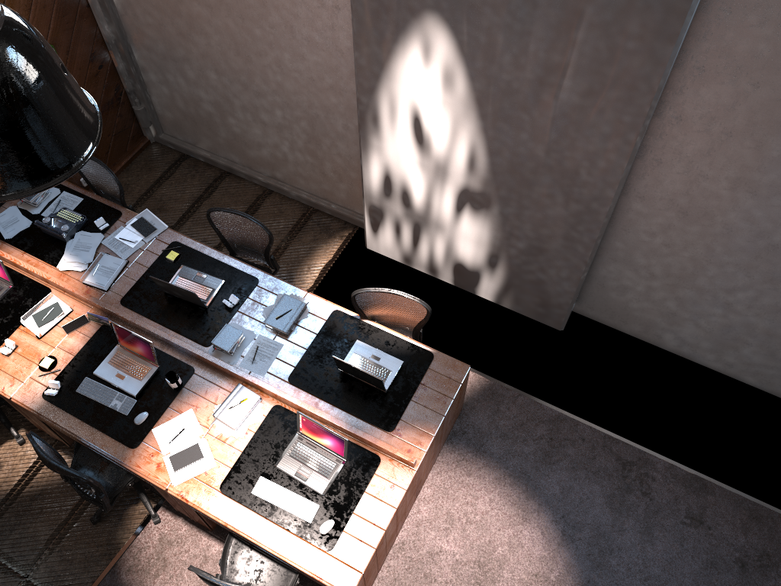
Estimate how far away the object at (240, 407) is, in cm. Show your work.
Opposite edges: (254, 392), (221, 433)
True span ≈ 35.9 cm
Apparent span = sqrt((254 - 221)^2 + (433 - 392)^2) = 53 px
Focal length ≈ 680 px
Distance from the camera = focal length * true span / apparent span = 680 * 35.9 / 53 = 460.6 cm
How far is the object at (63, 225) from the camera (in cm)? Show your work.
Opposite edges: (35, 220), (71, 238)
True span ≈ 32.9 cm
Apparent span = sqrt((71 - 35)^2 + (238 - 220)^2) = 40 px
Distance from the camera = focal length * true span / apparent span = 680 * 32.9 / 40 = 559.3 cm
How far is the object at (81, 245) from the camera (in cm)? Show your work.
Opposite edges: (63, 257), (102, 234)
True span ≈ 36.2 cm
Apparent span = sqrt((102 - 63)^2 + (257 - 234)^2) = 45 px
Distance from the camera = focal length * true span / apparent span = 680 * 36.2 / 45 = 547.0 cm
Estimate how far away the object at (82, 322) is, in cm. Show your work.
Opposite edges: (62, 328), (108, 319)
True span ≈ 35.0 cm
Apparent span = sqrt((108 - 62)^2 + (328 - 319)^2) = 47 px
Distance from the camera = focal length * true span / apparent span = 680 * 35.0 / 47 = 506.4 cm
